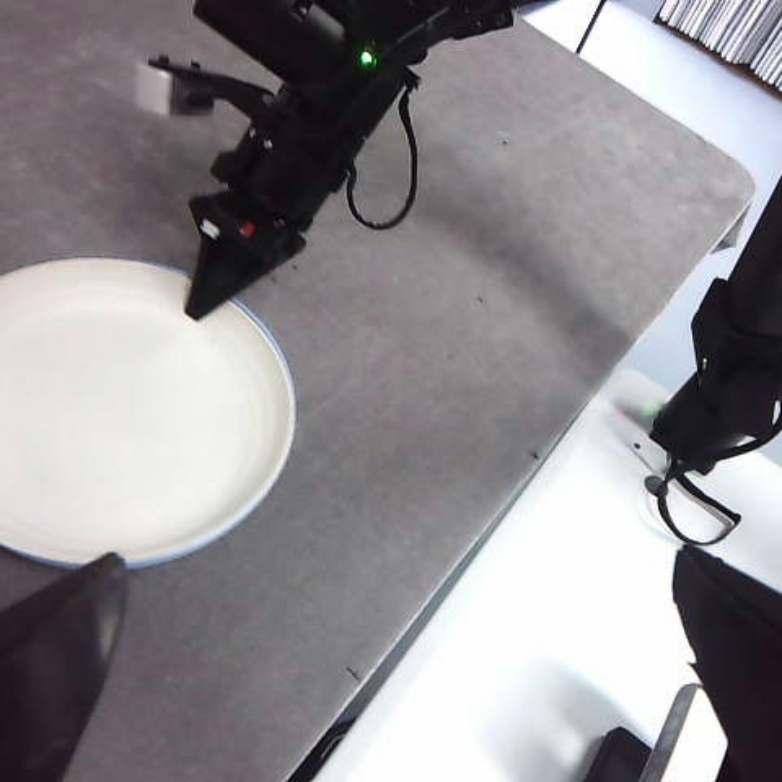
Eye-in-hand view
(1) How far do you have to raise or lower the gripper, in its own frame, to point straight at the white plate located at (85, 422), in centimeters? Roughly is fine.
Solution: 11 cm down
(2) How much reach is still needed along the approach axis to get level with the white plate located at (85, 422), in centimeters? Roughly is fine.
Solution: roughly 33 cm
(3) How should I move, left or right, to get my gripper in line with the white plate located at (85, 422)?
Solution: left
